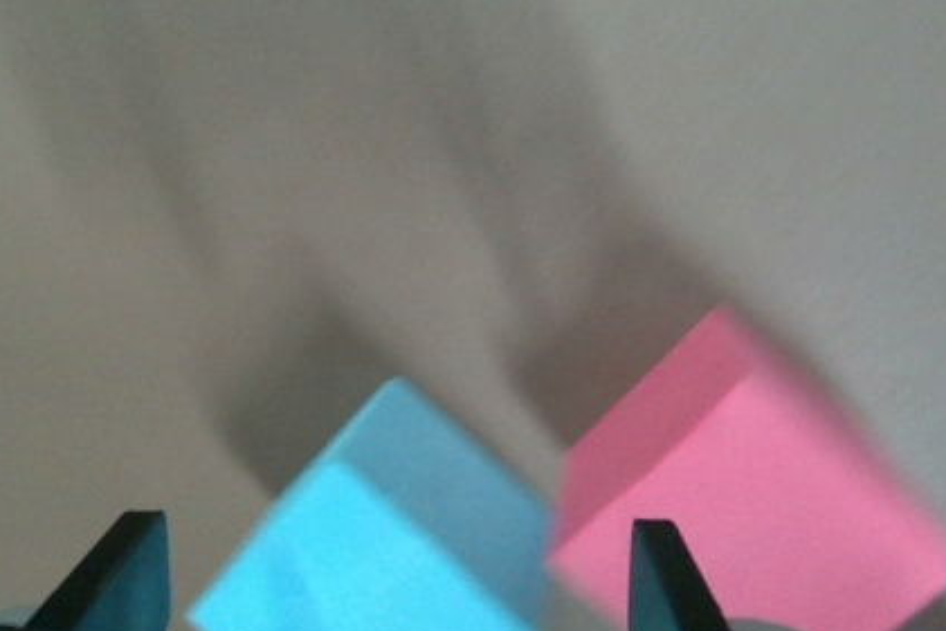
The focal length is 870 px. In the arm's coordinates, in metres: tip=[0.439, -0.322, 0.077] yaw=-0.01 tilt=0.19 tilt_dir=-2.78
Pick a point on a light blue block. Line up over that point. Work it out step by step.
Light blue block: pixel (376, 573)
Spot straight below the gripper: (469, 414)
Error right in the image ~ -0.012 m
Error up in the image ~ -0.017 m
Image right, in the arm's axes = (cos(yaw), sin(yaw)) = (cos(-0.01), sin(-0.01)) = (1.000, -0.010)
Image up, in the arm's axes = (-sin(yaw), cos(yaw)) = (0.010, 1.000)
Move = error right * image right + error up * image up = -0.012 * (1.000, -0.010) + (-0.017) * (0.010, 1.000) = (-0.012, -0.017) m
Target = tip + move = (0.439, -0.322) + (-0.012, -0.017) = (0.427, -0.339) m
Distance to move = sqrt((-0.012)**2 + (-0.017)**2) = 0.021 m
Lined up to begin with (within 0.02 m)? 0.021 >= 0.02, so no
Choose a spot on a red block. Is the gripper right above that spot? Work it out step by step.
Red block: pixel (760, 483)
Spot straight below the gripper: (469, 414)
Error right in the image ~ 0.069 m
Error up in the image ~ 0.011 m (measured parallel to the ground, though from here the point appears below the landing spot)
Image right, in the arm's axes = (cos(yaw), sin(yaw)) = (cos(-0.01), sin(-0.01)) = (1.000, -0.010)
Image up, in the arm's axes = (-sin(yaw), cos(yaw)) = (0.010, 1.000)
Move = error right * image right + error up * image up = 0.069 * (1.000, -0.010) + 0.011 * (0.010, 1.000) = (0.069, 0.010) m
Target = tip + move = (0.439, -0.322) + (0.069, 0.010) = (0.508, -0.312) m
Distance to move = sqrt(0.069**2 + 0.010**2) = 0.070 m
Lined up (within 0.02 m)? 0.070 >= 0.02, so no
